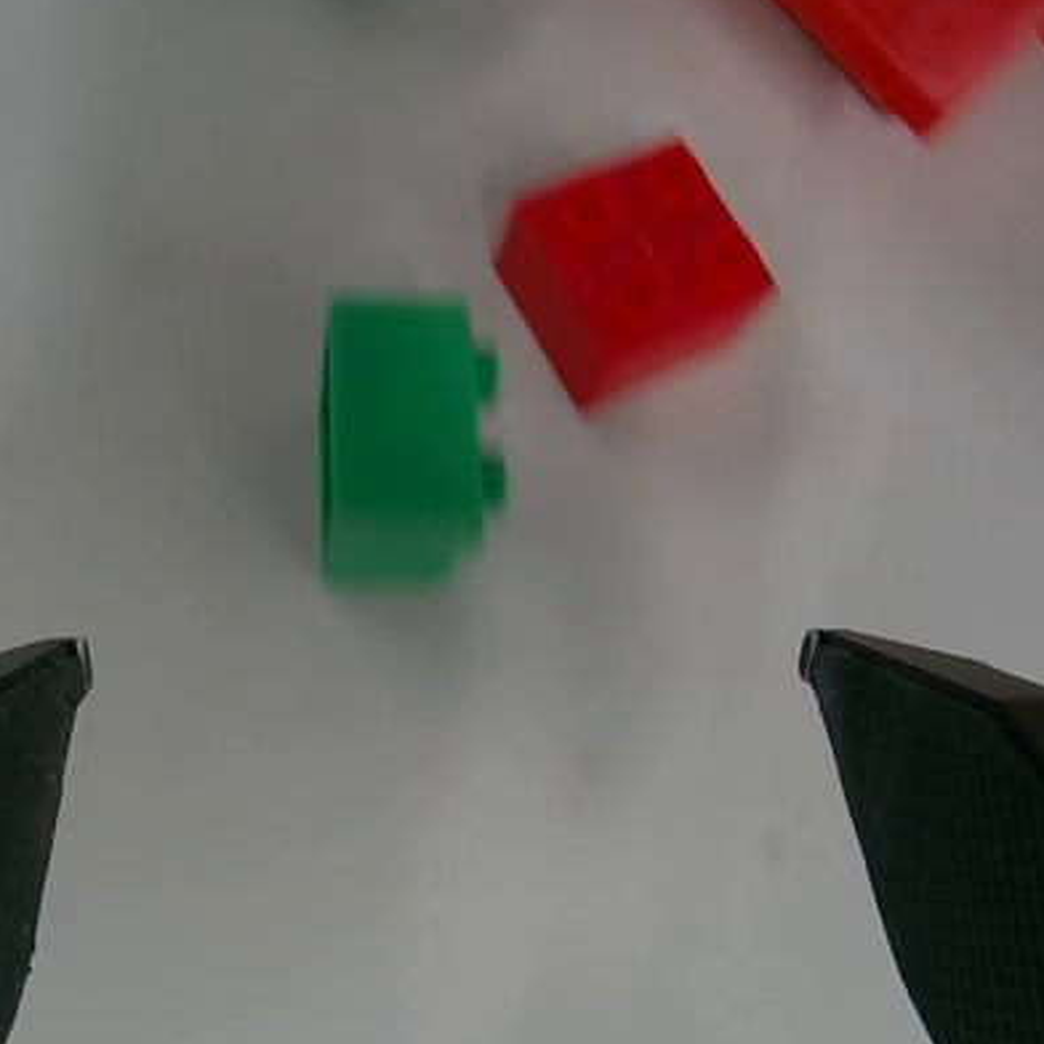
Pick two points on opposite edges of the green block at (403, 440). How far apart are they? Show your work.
Actual size: about 2.2 cm
Endpoints: (320, 440), (480, 440)
Size in pixels = 480 - 320 = 160 px
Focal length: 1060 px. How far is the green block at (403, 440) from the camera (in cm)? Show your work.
Depth = focal length * actual size / size in pixels = 1060 * 2.2 / 160 = 14.6 cm
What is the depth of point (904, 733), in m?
0.086
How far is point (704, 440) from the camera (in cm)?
18.7
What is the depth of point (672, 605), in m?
0.178
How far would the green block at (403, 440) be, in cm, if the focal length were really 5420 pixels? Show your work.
Depth = focal length * actual size / size in pixels = 5420 * 2.2 / 160 = 74.5 cm
